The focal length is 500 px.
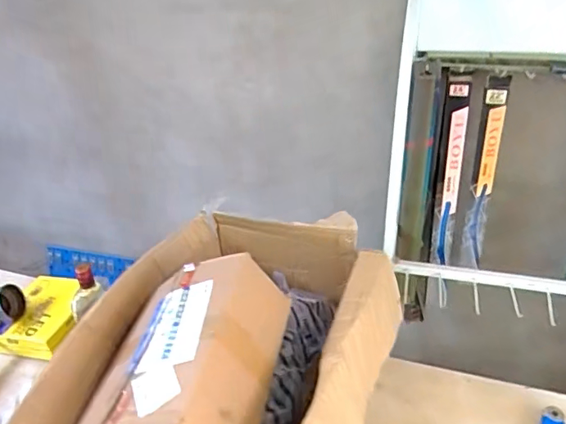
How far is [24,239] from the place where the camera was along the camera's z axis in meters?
1.75

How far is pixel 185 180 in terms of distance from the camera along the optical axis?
5.033 ft

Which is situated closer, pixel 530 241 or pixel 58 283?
pixel 58 283

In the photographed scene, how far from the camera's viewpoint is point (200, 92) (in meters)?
1.33

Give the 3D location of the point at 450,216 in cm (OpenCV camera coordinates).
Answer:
(42.4, 1.1, 125.7)

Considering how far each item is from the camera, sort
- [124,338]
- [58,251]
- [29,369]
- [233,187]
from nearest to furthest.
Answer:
1. [124,338]
2. [29,369]
3. [233,187]
4. [58,251]

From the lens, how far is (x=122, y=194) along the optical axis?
1620mm

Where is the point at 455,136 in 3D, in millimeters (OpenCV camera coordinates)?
(396, -175, 1142)

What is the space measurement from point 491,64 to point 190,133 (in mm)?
795

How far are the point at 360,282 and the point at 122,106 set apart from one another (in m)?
0.88

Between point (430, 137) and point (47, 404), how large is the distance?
0.94 meters

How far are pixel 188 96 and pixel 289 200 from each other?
427 mm

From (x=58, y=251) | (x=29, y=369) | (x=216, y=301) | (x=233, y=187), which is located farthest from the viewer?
(x=58, y=251)

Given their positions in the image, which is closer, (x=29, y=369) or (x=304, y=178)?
(x=29, y=369)

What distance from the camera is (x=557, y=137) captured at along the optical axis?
1181mm

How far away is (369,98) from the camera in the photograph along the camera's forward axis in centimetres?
122.1

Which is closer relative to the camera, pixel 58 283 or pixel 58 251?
pixel 58 283

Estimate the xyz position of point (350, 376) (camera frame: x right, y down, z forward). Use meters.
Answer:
(0.100, 0.244, 0.748)

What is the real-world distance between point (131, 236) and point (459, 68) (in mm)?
1175

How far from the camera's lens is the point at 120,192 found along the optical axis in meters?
1.61

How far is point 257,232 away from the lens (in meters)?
1.01

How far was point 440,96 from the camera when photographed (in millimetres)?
1118

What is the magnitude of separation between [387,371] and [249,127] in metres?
0.71
